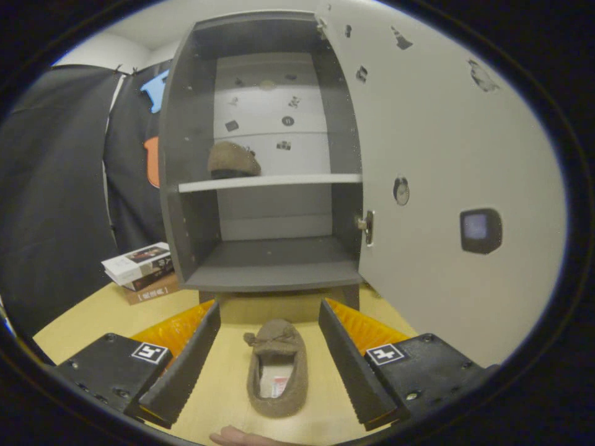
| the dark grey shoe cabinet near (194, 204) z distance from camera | 6.9 inches |
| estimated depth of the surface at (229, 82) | 8.8 inches |
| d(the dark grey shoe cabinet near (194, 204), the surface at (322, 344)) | 7.2 inches |
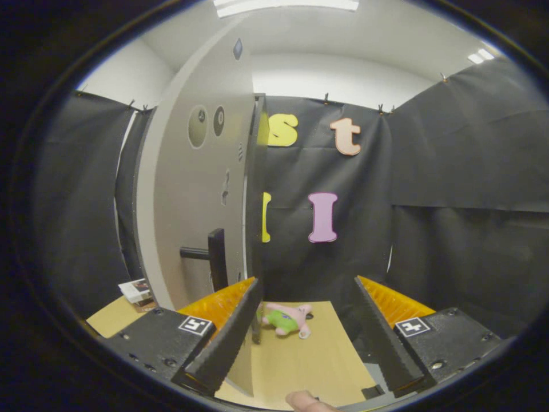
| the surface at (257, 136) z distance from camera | 17.1 inches |
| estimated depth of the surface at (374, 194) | 37.5 inches |
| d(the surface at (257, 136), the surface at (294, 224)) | 26.1 inches |
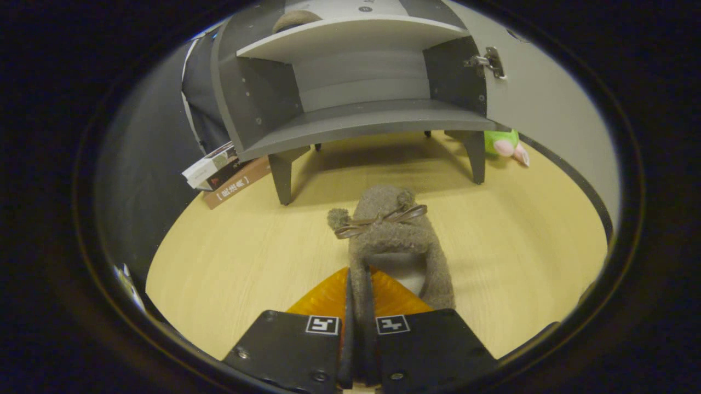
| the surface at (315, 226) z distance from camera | 4.2 inches |
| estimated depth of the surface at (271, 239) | 4.0 inches |
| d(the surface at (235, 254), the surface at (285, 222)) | 1.7 inches |
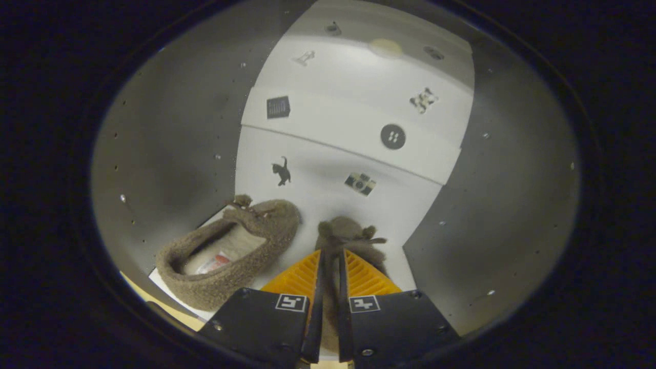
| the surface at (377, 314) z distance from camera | 2.2 inches |
